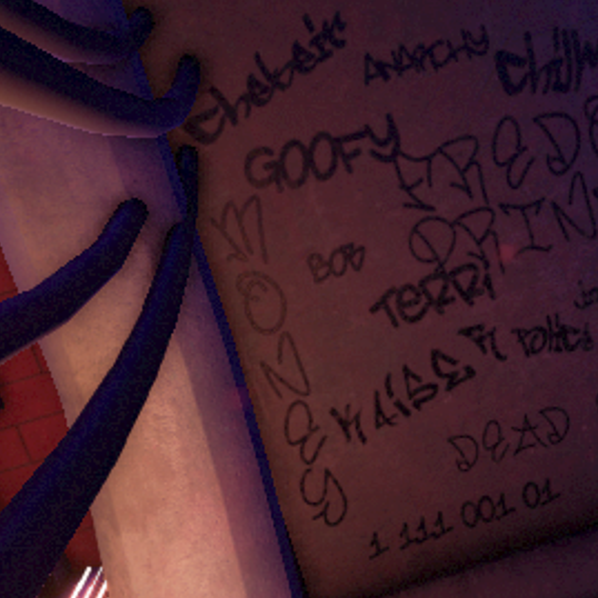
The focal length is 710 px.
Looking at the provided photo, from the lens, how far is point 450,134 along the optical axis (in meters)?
6.18

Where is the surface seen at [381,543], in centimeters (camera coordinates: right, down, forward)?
(84, 240, 687)

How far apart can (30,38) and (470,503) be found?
5585 millimetres

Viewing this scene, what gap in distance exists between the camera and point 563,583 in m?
6.63

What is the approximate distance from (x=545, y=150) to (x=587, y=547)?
393 cm

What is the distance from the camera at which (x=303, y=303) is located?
6.46m

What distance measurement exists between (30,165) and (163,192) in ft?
2.58

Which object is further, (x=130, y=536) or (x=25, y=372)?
(x=25, y=372)

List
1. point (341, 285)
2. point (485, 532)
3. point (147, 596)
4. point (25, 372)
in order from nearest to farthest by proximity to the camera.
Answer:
1. point (147, 596)
2. point (341, 285)
3. point (485, 532)
4. point (25, 372)

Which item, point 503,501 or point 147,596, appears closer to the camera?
point 147,596

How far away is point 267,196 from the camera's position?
630 centimetres

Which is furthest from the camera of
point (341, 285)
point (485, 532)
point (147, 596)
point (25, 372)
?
point (25, 372)

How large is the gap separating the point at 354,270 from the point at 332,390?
1.14 metres

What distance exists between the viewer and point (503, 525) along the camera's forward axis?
269 inches

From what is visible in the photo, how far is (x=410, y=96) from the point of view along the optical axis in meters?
6.13

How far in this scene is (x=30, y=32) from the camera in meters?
2.92

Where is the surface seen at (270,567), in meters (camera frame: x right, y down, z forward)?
(-0.16, 1.78, 4.73)

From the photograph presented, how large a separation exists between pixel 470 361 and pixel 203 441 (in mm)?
2869

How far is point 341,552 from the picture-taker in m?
6.89

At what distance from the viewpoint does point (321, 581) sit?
6940 millimetres

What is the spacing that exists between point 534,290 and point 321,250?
202cm

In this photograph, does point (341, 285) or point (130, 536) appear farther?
point (341, 285)

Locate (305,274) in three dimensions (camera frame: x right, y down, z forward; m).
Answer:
(0.10, -0.21, 6.42)
